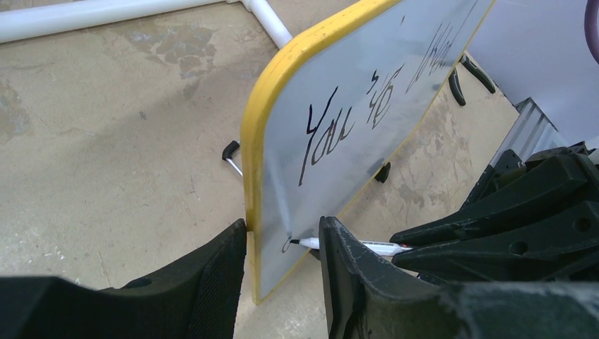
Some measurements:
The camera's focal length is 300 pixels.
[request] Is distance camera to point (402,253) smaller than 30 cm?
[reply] yep
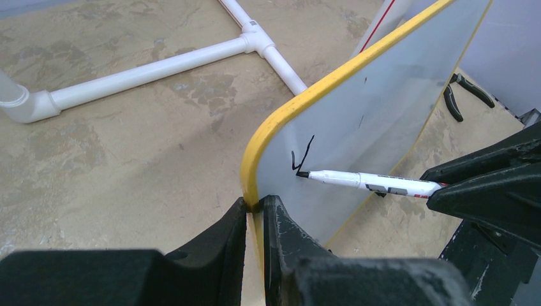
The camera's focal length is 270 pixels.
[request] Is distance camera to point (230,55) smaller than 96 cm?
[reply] yep
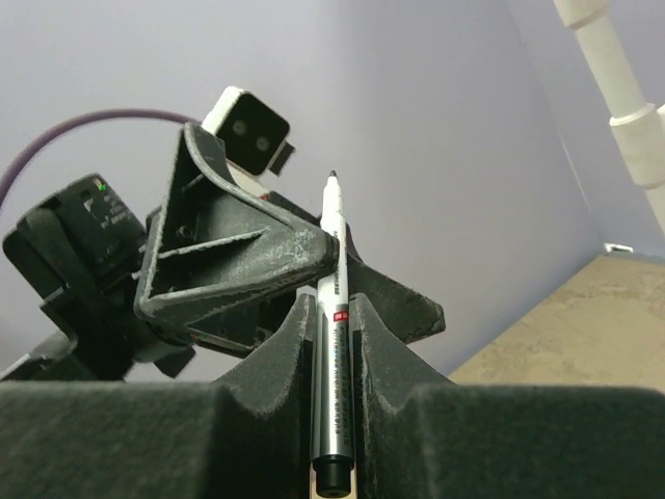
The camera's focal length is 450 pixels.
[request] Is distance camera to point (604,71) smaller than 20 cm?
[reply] nope
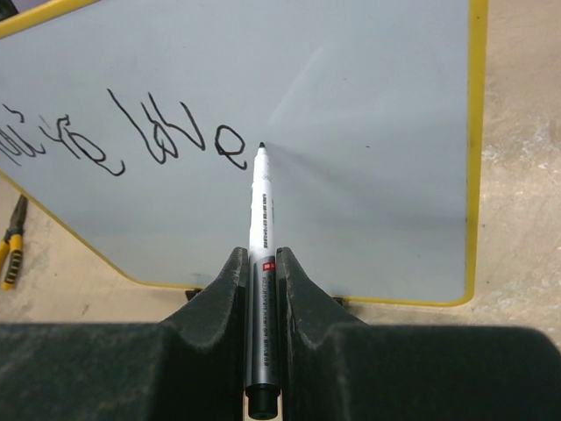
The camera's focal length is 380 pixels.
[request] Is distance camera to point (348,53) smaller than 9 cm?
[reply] nope
